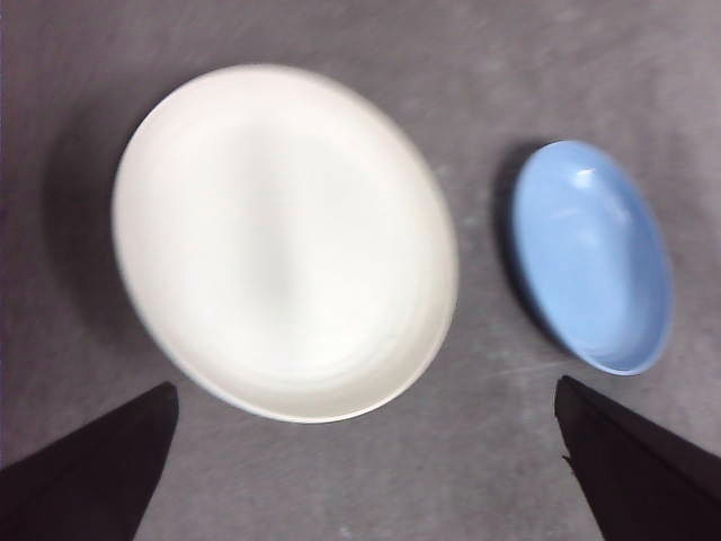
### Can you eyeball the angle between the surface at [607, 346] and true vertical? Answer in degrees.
About 68°.

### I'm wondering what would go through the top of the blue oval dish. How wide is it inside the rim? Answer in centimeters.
About 18 centimeters.

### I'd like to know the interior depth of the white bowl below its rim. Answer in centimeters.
About 2 centimeters.

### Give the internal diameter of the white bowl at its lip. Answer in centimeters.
About 19 centimeters.

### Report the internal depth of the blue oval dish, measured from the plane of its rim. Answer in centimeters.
About 2 centimeters.

